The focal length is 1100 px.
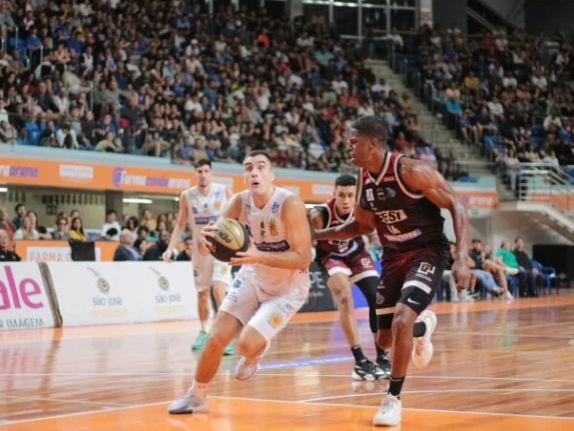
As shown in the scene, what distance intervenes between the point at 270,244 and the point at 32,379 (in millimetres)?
3388

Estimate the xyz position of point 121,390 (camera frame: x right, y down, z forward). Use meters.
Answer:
(-1.42, 1.50, 9.45)

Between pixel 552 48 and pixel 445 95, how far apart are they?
767 centimetres

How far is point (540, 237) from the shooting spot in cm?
3543

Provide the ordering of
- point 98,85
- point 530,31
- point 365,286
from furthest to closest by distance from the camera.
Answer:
1. point 530,31
2. point 98,85
3. point 365,286

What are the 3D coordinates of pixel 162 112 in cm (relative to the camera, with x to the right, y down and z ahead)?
(-296, -244, 2616)

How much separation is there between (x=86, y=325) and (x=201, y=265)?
4.92 meters

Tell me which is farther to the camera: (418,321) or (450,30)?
(450,30)

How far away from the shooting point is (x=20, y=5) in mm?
26253

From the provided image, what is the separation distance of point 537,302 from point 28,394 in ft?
59.4

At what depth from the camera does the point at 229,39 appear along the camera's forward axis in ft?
108

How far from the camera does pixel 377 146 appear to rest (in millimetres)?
7957

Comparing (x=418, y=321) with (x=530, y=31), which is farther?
(x=530, y=31)

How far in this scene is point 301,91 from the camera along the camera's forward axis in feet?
109

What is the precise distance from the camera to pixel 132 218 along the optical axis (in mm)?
22439

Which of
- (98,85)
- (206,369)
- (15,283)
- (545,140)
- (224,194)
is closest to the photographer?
(206,369)

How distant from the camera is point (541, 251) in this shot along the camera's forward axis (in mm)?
33746

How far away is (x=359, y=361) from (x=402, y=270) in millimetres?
2359

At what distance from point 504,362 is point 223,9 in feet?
83.4

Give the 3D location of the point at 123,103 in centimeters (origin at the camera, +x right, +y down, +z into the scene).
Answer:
(-377, -258, 2539)

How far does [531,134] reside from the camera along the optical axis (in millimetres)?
36996

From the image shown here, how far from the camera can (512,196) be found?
1327 inches

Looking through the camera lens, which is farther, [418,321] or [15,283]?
[15,283]
